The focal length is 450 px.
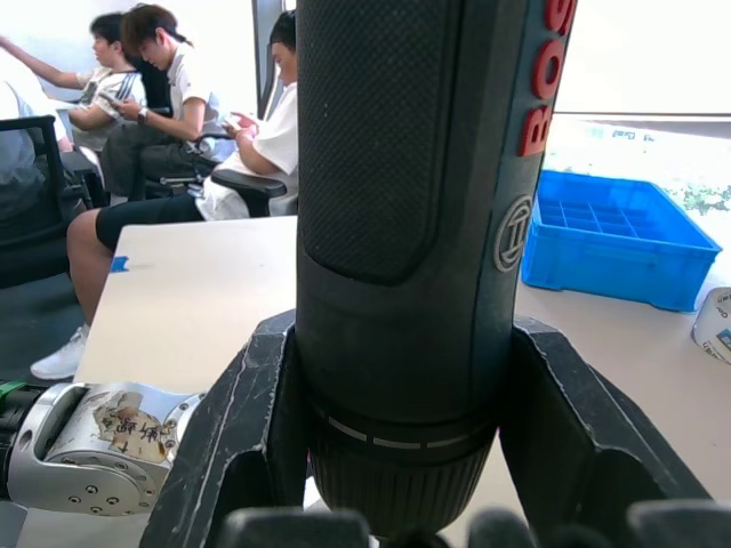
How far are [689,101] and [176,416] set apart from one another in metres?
1.000

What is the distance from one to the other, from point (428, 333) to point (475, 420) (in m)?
0.021

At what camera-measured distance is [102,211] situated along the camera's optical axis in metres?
1.208

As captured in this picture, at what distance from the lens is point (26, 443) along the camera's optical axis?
0.636 feet

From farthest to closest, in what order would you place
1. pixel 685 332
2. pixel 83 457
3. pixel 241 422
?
1. pixel 685 332
2. pixel 83 457
3. pixel 241 422

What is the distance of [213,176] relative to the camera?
1206 mm

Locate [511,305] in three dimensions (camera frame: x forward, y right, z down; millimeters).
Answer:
(69, 23, 5)

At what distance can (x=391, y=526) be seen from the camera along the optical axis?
81 mm

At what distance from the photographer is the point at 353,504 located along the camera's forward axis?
8.2 cm

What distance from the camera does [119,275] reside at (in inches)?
19.13

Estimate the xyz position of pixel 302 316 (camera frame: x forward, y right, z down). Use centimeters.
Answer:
(7.3, -1.0, 0.7)

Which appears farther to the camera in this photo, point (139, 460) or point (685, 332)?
point (685, 332)

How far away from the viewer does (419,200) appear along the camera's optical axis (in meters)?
0.056

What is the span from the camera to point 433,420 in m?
0.069

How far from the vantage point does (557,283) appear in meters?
0.497

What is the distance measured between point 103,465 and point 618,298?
0.492 meters

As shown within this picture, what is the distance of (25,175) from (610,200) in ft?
4.455

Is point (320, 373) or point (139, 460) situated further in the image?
point (139, 460)

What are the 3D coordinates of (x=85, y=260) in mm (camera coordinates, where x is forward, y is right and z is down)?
(1229, -763, -28)

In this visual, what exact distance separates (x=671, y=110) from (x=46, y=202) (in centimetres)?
150.9

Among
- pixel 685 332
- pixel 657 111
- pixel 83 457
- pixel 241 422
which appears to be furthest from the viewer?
pixel 657 111

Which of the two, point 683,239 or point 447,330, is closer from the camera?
point 447,330

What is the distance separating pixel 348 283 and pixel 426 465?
0.034m
